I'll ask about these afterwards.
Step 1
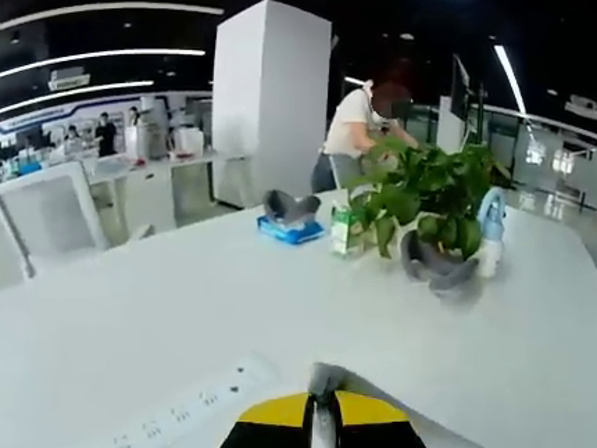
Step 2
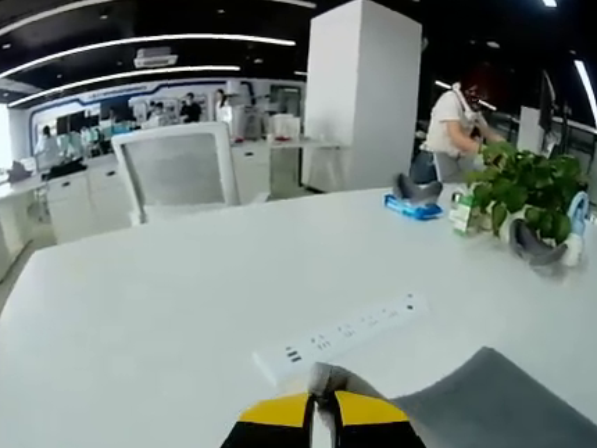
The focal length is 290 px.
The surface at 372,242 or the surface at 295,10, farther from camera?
The surface at 295,10, by depth.
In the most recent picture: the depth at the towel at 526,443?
About 6.4 inches from the camera.
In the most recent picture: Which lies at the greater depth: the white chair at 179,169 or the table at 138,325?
The white chair, I'd say.
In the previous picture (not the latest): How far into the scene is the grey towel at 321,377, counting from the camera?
Maybe 4.4 inches.
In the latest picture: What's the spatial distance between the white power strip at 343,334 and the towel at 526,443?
About 10.5 inches, straight-line.
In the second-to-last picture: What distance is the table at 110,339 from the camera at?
The camera is 14.7 inches from the table at 110,339.
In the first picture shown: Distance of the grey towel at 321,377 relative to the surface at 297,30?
Roughly 150.9 inches in a straight line.
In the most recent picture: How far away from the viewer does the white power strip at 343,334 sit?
Looks like 14.1 inches.
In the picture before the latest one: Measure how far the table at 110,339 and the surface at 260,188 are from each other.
117.1 inches or so.
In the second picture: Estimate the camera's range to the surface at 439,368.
Close to 11.4 inches.
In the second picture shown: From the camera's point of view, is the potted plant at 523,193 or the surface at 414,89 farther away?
Farther: the surface at 414,89
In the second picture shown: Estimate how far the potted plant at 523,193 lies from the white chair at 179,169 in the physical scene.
approx 40.7 inches
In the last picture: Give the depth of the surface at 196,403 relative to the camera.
Approximately 9.9 inches.
